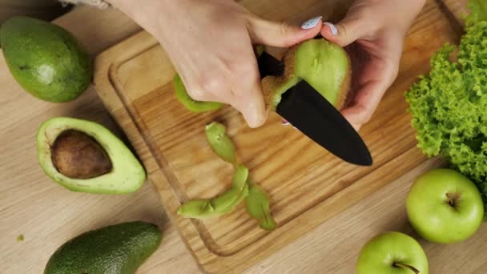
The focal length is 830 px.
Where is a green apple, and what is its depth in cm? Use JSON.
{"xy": [444, 206], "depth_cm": 71.7}
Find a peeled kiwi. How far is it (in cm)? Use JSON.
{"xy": [312, 71], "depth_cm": 66.1}
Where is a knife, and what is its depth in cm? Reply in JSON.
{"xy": [316, 117], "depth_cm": 67.5}
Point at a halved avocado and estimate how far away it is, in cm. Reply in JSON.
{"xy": [87, 157], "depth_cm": 72.4}
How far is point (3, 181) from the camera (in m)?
0.768
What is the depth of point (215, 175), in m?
0.760
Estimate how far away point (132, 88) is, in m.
0.772
